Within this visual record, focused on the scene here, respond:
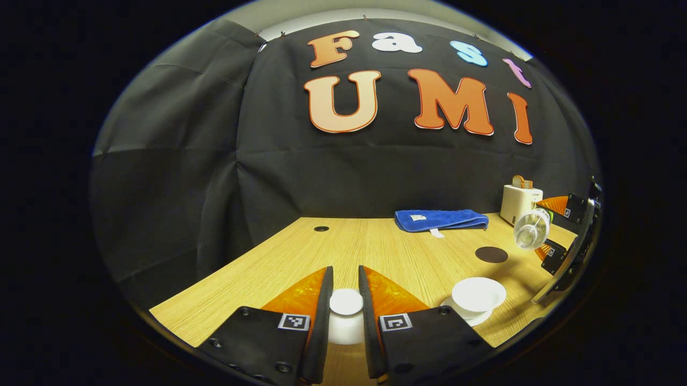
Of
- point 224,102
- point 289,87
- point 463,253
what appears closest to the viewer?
point 463,253

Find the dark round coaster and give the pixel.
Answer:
[491,254]

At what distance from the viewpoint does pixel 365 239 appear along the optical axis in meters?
0.520

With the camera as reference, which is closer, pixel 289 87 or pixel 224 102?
pixel 224 102

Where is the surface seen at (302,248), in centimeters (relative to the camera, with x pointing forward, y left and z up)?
(44.9, 11.4, -16.4)

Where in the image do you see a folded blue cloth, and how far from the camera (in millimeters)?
(441,219), 566 millimeters

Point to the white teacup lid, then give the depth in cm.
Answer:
(346, 302), 9.4 cm

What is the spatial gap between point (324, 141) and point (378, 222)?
427 mm

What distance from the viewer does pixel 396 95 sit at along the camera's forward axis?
1.772ft

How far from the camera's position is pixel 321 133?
2.074 feet

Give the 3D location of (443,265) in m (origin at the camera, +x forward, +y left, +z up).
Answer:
(0.318, -0.229, -0.179)

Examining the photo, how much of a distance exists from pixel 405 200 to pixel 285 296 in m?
0.651

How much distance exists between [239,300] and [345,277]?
0.212 metres

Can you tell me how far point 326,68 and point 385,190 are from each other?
2.157ft

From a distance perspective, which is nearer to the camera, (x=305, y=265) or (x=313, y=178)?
(x=305, y=265)

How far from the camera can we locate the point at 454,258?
337 millimetres

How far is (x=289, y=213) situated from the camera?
0.736 meters

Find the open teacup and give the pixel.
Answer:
[477, 295]

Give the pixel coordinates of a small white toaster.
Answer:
[519, 203]

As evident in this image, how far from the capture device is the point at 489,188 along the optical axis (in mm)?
556

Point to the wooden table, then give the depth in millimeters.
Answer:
(343, 246), 464 millimeters

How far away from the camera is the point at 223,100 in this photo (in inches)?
17.98

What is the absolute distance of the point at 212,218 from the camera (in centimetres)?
48.9
